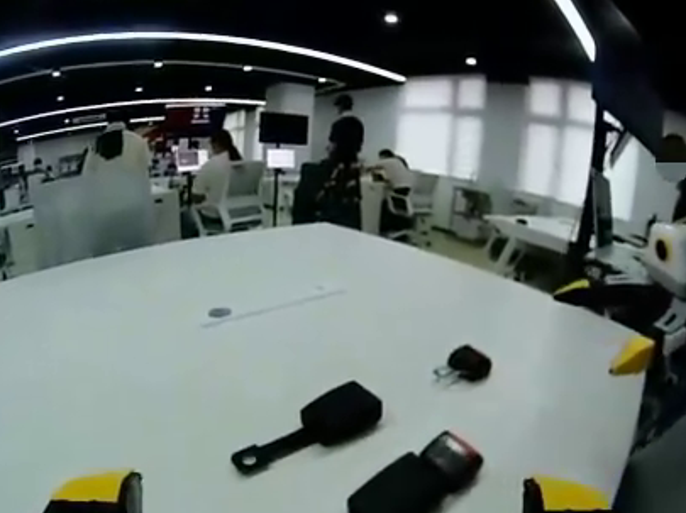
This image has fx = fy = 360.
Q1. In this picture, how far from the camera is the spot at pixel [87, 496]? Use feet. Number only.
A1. 0.2

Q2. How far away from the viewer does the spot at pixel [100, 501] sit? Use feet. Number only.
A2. 0.2

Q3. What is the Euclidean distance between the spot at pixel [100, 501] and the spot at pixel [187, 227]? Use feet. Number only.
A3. 10.8

